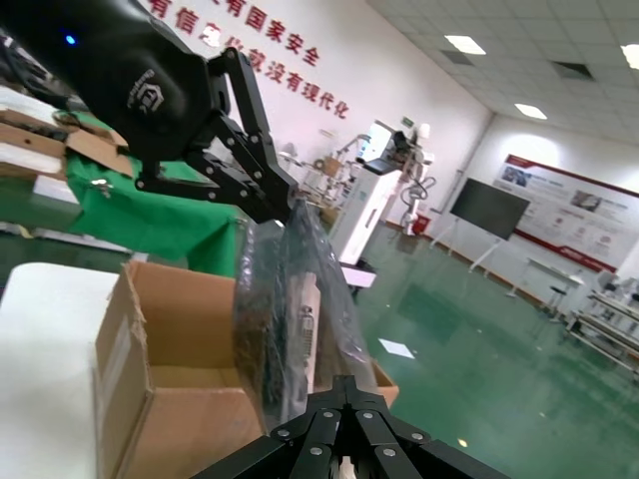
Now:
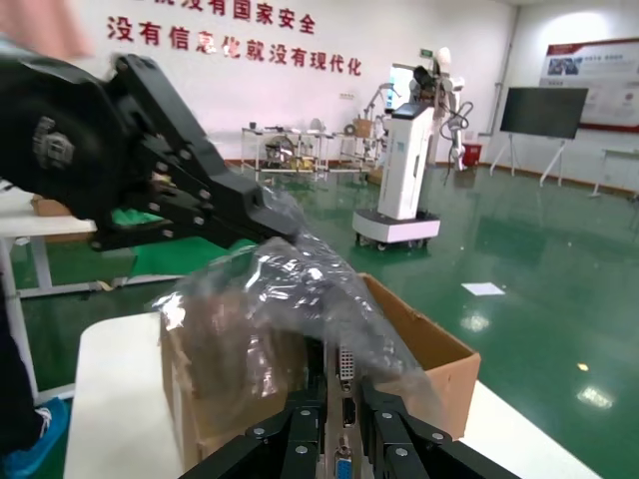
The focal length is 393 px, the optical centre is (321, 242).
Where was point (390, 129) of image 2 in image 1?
[358, 177]
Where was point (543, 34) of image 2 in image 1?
[507, 143]
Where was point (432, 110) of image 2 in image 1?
[400, 173]
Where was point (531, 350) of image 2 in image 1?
[422, 416]
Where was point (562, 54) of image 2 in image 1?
[517, 165]
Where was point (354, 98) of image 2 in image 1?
[332, 137]
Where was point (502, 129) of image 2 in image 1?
[452, 211]
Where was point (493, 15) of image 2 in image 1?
[472, 112]
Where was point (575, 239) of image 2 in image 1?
[484, 329]
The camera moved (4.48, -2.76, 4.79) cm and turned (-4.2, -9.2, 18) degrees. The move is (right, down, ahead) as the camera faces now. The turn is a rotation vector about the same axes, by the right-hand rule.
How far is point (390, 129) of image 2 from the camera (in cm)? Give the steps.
In image 1: (358, 177)
Lens distortion: small
Without the rotation = (358, 177) rotated by (4.2, 9.2, -18) degrees = (396, 127)
Shift in x = 396 - 390 = 6 px, too small to triangulate
Depth ≈ 295.6 cm
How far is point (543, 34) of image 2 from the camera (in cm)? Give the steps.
In image 1: (507, 143)
Lens distortion: small
Without the rotation = (507, 143) rotated by (4.2, 9.2, -18) degrees = (546, 31)
Shift in x = 546 - 543 = 3 px, too small to triangulate
Depth ≈ 597.3 cm
